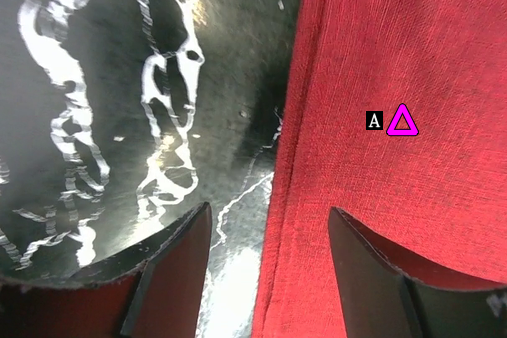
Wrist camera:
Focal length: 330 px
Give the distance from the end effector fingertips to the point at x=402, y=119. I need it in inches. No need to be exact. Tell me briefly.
3 inches, roughly.

